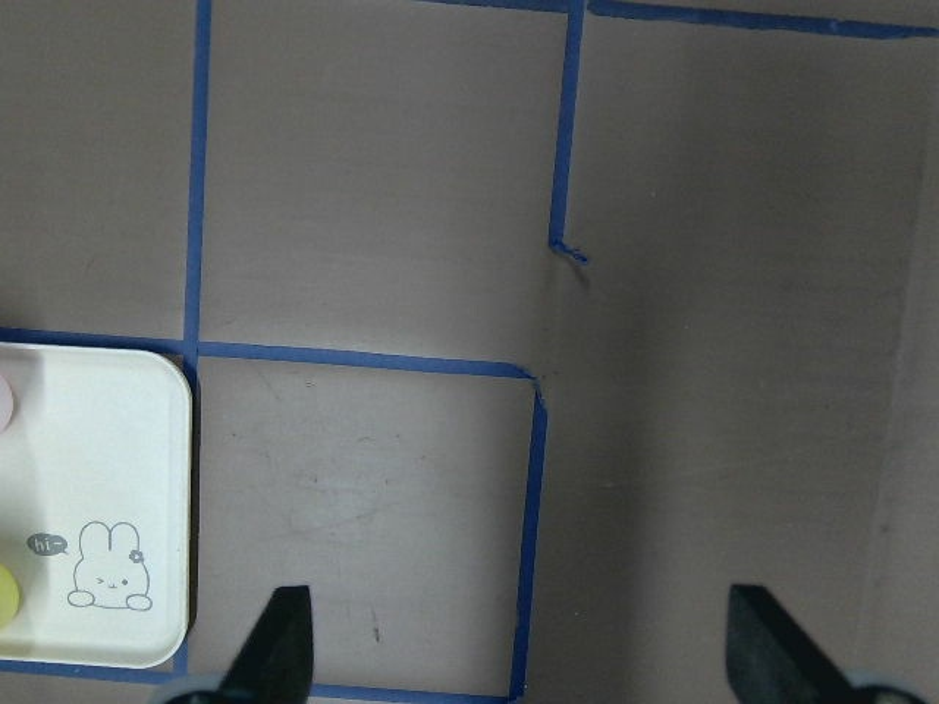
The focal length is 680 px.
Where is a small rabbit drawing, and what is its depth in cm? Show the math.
Location: (112, 578)
Opposite edges: (109, 607), (115, 525)
Apparent size = √((115 - 109)² + (607 - 525)²) = 82 px
Real size ≈ 6.0 cm
Depth = focal length · real size / apparent size = 680 · 6.0 / 82 = 49.8 cm
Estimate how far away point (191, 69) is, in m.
0.45
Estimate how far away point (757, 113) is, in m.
0.45
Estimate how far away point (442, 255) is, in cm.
45.6
